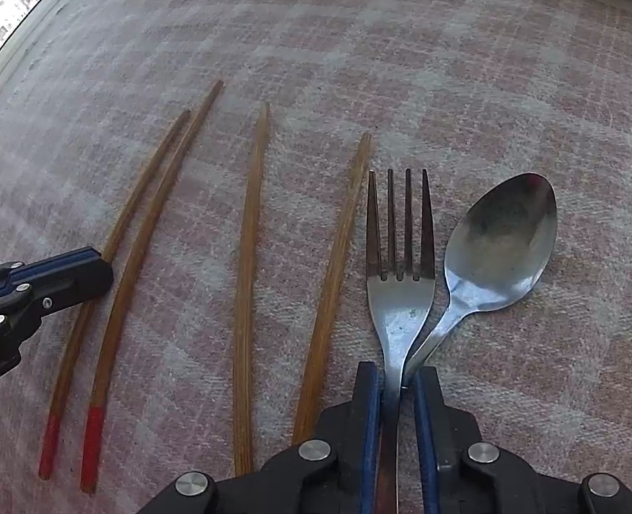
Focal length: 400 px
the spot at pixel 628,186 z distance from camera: 0.117 meters
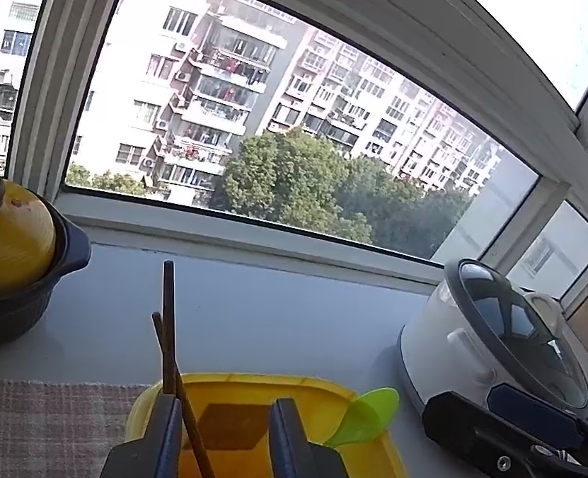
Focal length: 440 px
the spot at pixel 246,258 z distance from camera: 0.583 meters
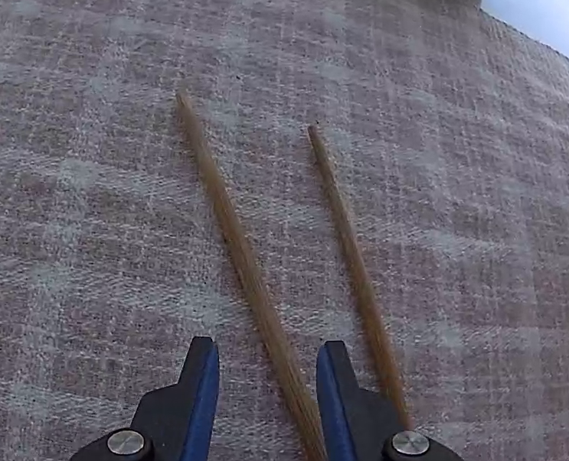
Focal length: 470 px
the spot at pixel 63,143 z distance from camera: 0.154 meters
